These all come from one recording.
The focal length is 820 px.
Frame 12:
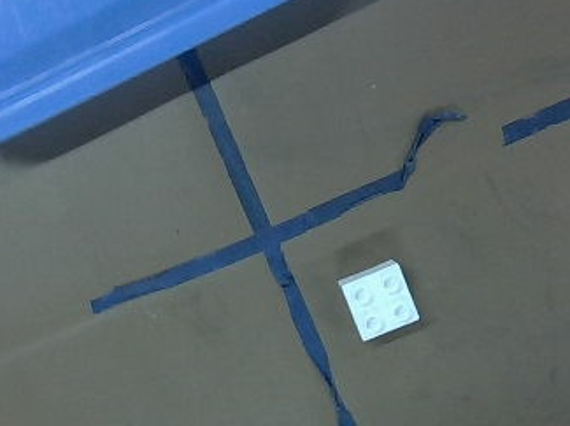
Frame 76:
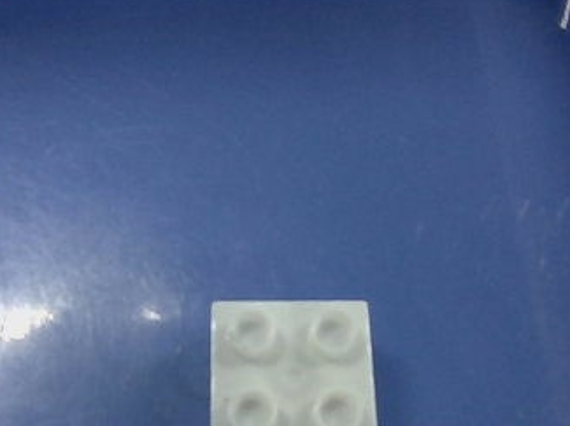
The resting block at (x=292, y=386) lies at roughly 16 centimeters from the camera.
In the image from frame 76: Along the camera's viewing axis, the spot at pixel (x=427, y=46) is 22 centimeters out.
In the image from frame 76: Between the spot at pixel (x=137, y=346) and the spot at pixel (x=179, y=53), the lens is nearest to the spot at pixel (x=137, y=346).
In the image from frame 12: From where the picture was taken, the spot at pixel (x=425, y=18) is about 43 centimeters away.
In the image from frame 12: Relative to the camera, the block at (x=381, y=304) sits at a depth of 42 centimeters.
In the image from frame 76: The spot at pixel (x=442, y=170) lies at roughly 20 centimeters from the camera.
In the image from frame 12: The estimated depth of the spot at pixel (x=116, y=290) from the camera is 44 centimeters.
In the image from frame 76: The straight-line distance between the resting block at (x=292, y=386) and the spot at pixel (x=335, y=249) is 5 centimeters.
